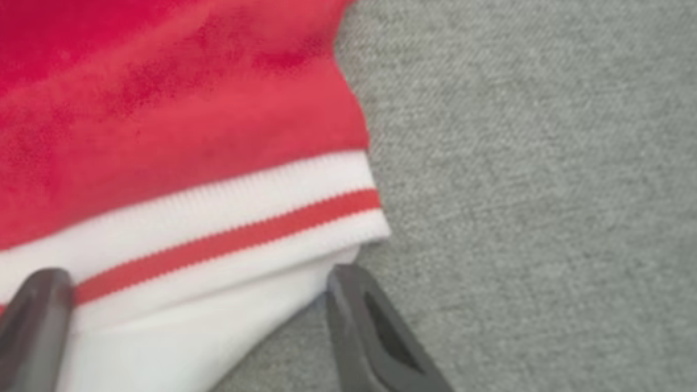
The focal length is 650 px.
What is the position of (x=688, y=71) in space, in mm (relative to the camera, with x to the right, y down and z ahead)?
(57, -21, 125)

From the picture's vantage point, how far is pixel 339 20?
0.13 meters

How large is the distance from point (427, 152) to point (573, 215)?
0.02m

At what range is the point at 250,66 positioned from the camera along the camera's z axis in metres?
0.12

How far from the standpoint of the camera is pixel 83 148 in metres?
0.10

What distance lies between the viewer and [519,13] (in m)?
0.13

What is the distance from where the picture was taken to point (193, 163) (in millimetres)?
107

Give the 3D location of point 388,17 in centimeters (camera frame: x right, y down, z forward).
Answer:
(0.7, -3.3, 13.0)

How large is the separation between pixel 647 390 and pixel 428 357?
0.03 meters

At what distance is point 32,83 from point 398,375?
3.22 inches

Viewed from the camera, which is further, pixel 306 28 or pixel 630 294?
pixel 306 28

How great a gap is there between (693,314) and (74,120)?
100mm

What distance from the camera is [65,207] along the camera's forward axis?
0.10 metres

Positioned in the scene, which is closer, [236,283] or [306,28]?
[236,283]

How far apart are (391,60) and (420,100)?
1.1cm

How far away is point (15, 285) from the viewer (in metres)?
0.09

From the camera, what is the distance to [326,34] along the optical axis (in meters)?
0.12

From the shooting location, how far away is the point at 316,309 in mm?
102

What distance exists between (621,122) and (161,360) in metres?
0.08

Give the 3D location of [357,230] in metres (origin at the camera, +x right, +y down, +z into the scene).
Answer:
(0.001, 0.006, 0.105)
